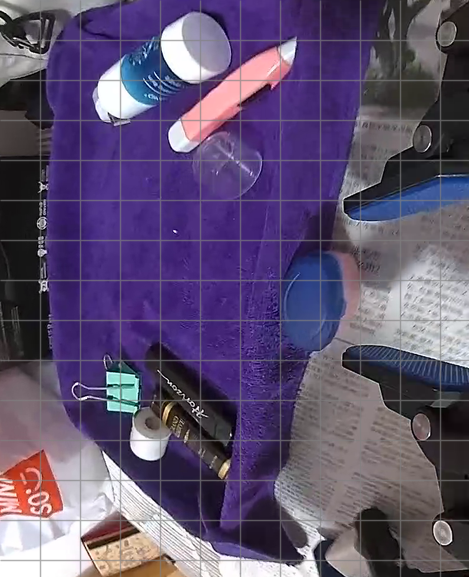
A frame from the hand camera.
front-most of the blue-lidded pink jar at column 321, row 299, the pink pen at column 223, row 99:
The blue-lidded pink jar
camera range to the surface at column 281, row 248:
12.6 cm
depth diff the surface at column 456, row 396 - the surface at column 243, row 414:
-8.8 cm
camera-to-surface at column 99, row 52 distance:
20.2 cm
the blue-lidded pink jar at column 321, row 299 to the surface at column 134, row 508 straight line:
38.6 cm
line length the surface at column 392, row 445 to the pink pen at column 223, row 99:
18.2 cm
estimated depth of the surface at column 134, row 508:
36.5 cm
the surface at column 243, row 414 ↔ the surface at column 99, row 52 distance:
24.6 cm
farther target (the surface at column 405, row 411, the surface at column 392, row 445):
The surface at column 392, row 445
